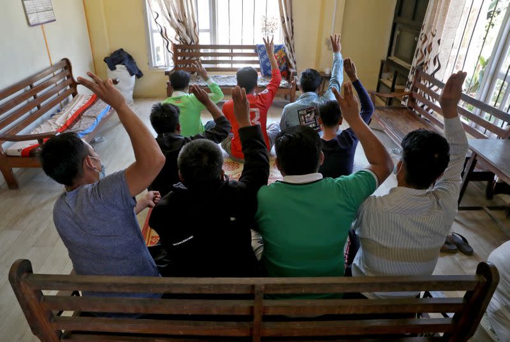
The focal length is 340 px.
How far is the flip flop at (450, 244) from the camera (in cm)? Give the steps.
Endpoints: (449, 235), (449, 253)
True size ≈ 13.2 cm
Size in the image = 253 - 235 = 18 px
Distance from the camera = focal length * true size / size in the image = 340 * 13.2 / 18 = 249.3 cm
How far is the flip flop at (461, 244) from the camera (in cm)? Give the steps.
Endpoints: (453, 232), (470, 255)
True size ≈ 21.1 cm
Size in the image = sqrt((470 - 453)^2 + (255 - 232)^2) = 29 px
Distance from the camera = focal length * true size / size in the image = 340 * 21.1 / 29 = 247.4 cm
